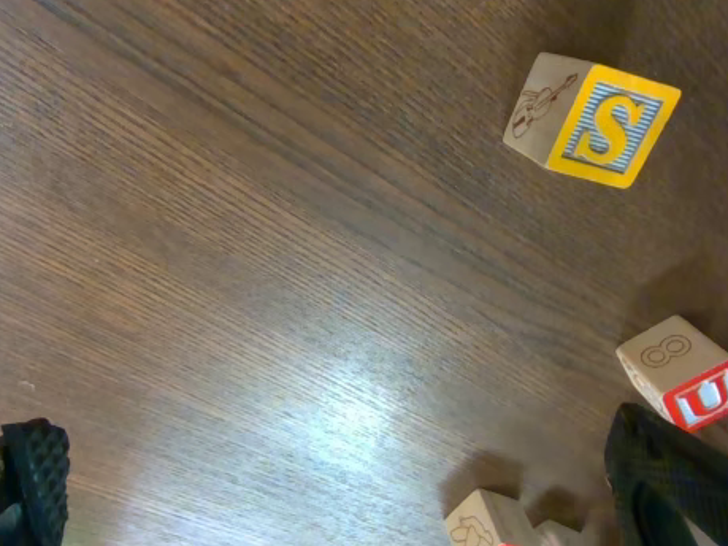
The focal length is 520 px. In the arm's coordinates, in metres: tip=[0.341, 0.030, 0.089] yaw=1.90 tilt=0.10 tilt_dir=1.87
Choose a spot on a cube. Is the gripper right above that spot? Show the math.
Cube: at (593, 111)
Going straight down, the gripper lands at: (292, 233)
Offset right in the picture ≈ 0.084 m
Offset up in the picture ≈ 0.047 m
Picture right, in the arm's axes = (cos(yaw), sin(yaw)) = (cos(1.90), sin(1.90)) = (-0.323, 0.946)
Picture up, in the arm's axes = (-sin(yaw), cos(yaw)) = (-0.946, -0.323)
Move = offset right × picture right + offset up × picture up = 0.084 × (-0.323, 0.946) + 0.047 × (-0.946, -0.323) = (-0.072, 0.064) m
Target = tip + move = (0.341, 0.030) + (-0.072, 0.064) = (0.269, 0.094) m
Length of the move = √((-0.072)² + 0.064²) = 0.096 m
Lined up (within 0.02 m)? 0.096 ≥ 0.02, so no
